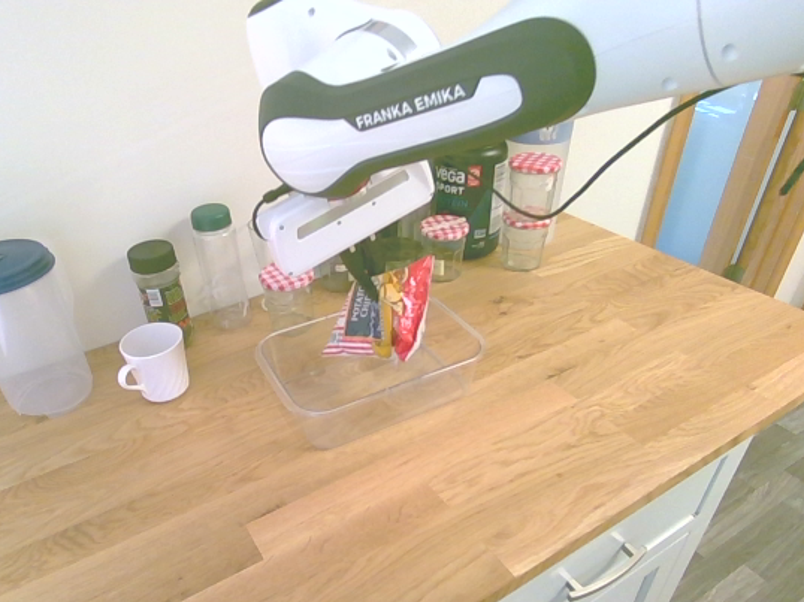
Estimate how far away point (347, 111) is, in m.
0.404
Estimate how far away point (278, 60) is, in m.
0.512
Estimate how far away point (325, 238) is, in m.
0.646
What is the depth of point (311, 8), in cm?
48.6
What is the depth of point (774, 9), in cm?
27.5
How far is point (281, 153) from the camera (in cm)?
45.1
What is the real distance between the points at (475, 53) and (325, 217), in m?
0.309
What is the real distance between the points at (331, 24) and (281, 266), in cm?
23.9
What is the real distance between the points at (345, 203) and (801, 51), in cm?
40.8
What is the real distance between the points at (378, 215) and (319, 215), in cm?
7.3
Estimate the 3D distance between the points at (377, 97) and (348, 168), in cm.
6.1
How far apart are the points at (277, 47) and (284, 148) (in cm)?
12.2
